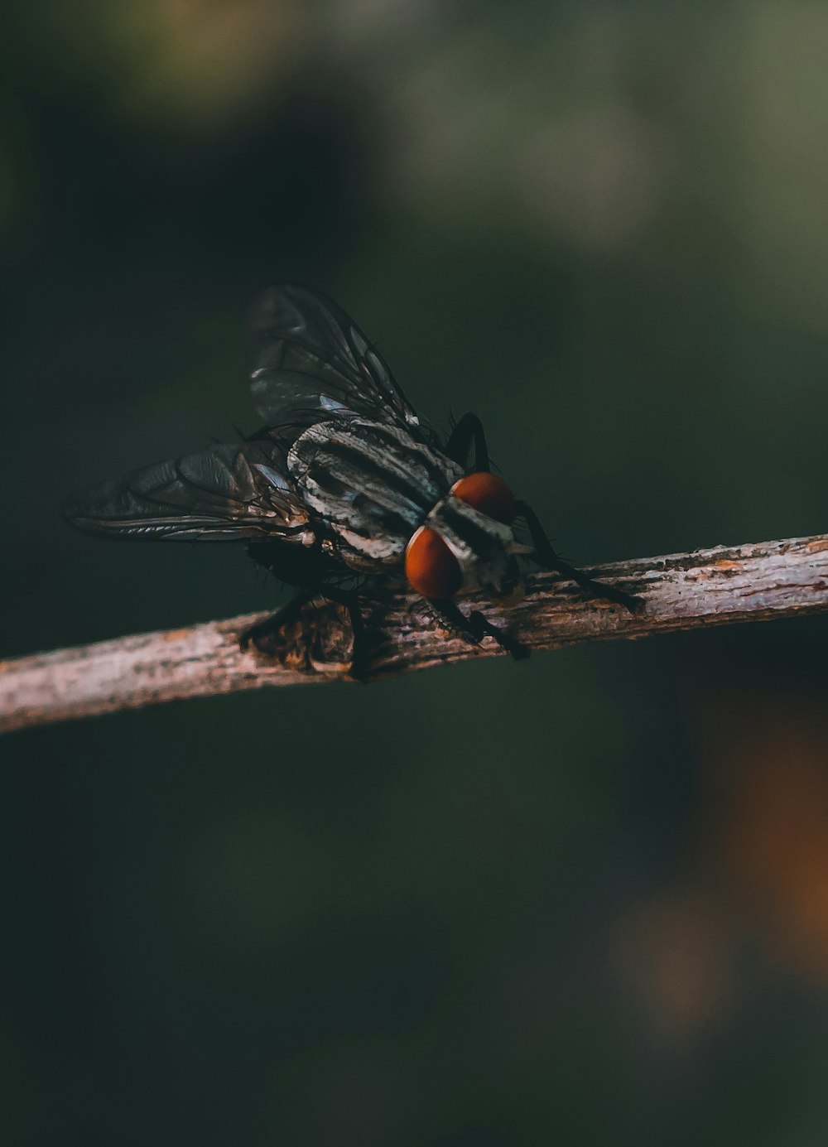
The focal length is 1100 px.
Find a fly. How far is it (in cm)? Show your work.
Pixel: (339, 483)
Edges: (72, 497), (637, 598)
Size in the image = sqrt((637 - 72)**2 + (598 - 497)**2) = 574 px
Actual size ~ 1.5 cm
Distance = focal length * actual size / size in the image = 1100 * 1.5 / 574 = 2.9 cm
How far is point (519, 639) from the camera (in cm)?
2.6
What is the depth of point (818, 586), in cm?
2.4
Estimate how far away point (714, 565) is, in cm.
2.5
